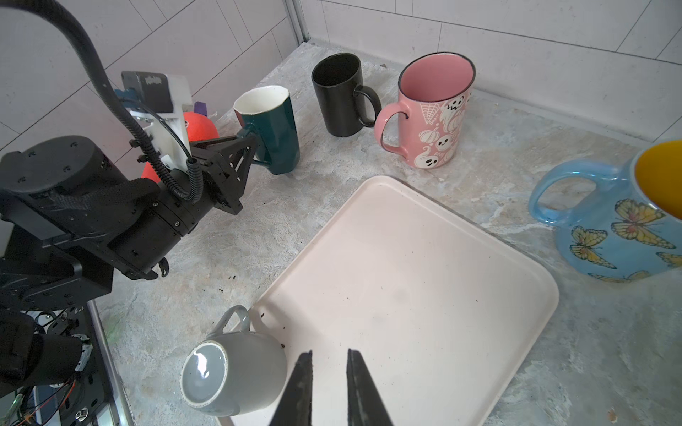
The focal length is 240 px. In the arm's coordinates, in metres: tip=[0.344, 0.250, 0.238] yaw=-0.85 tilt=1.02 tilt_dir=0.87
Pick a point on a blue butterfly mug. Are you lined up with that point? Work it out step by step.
Blue butterfly mug: pixel (612, 234)
Where the gripper would land if lowered vertically: (376, 373)
Error right in the picture ≈ 0.231 m
Error up in the picture ≈ 0.103 m
Picture right, in the arm's axes = (cos(yaw), sin(yaw)) = (cos(-0.85), sin(-0.85)) = (0.660, -0.751)
Picture up, in the arm's axes = (-sin(yaw), cos(yaw)) = (0.751, 0.660)
Move = error right × picture right + error up × picture up = 0.231 × (0.660, -0.751) + 0.103 × (0.751, 0.660) = (0.230, -0.106) m
Goal = tip + move = (0.344, 0.250) + (0.230, -0.106) = (0.574, 0.144) m
Length of the move = √(0.230² + (-0.106)²) = 0.253 m
Lined up (within 0.02 m)? 0.253 ≥ 0.02, so no
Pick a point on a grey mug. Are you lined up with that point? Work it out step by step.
Grey mug: pixel (233, 377)
Where the gripper would land if lowered vertically: (376, 373)
Error right in the picture ≈ -0.128 m
Error up in the picture ≈ -0.005 m
Picture right, in the arm's axes = (cos(yaw), sin(yaw)) = (cos(-0.85), sin(-0.85)) = (0.660, -0.751)
Picture up, in the arm's axes = (-sin(yaw), cos(yaw)) = (0.751, 0.660)
Move = error right × picture right + error up × picture up = -0.128 × (0.660, -0.751) + (-0.005) × (0.751, 0.660) = (-0.088, 0.093) m
Goal = tip + move = (0.344, 0.250) + (-0.088, 0.093) = (0.256, 0.343) m
Length of the move = √((-0.088)² + 0.093²) = 0.128 m
Lined up (within 0.02 m)? 0.128 ≥ 0.02, so no
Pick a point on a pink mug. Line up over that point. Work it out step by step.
Pink mug: pixel (437, 78)
Where the gripper would land if lowered vertically: (376, 373)
Error right in the picture ≈ 0.120 m
Error up in the picture ≈ 0.322 m
Picture right, in the arm's axes = (cos(yaw), sin(yaw)) = (cos(-0.85), sin(-0.85)) = (0.660, -0.751)
Picture up, in the arm's axes = (-sin(yaw), cos(yaw)) = (0.751, 0.660)
Move = error right × picture right + error up × picture up = 0.120 × (0.660, -0.751) + 0.322 × (0.751, 0.660) = (0.321, 0.122) m
Goal = tip + move = (0.344, 0.250) + (0.321, 0.122) = (0.665, 0.372) m
Length of the move = √(0.321² + 0.122²) = 0.343 m
Lined up already (within 0.02 m)? 0.343 ≥ 0.02, so no
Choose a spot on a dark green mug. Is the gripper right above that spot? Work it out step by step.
Dark green mug: pixel (264, 110)
Where the gripper would land if lowered vertically: (376, 373)
Error right in the picture ≈ -0.126 m
Error up in the picture ≈ 0.313 m
Picture right, in the arm's axes = (cos(yaw), sin(yaw)) = (cos(-0.85), sin(-0.85)) = (0.660, -0.751)
Picture up, in the arm's axes = (-sin(yaw), cos(yaw)) = (0.751, 0.660)
Move = error right × picture right + error up × picture up = -0.126 × (0.660, -0.751) + 0.313 × (0.751, 0.660) = (0.152, 0.301) m
Goal = tip + move = (0.344, 0.250) + (0.152, 0.301) = (0.496, 0.551) m
Length of the move = √(0.152² + 0.301²) = 0.337 m
Lined up (within 0.02 m)? 0.337 ≥ 0.02, so no
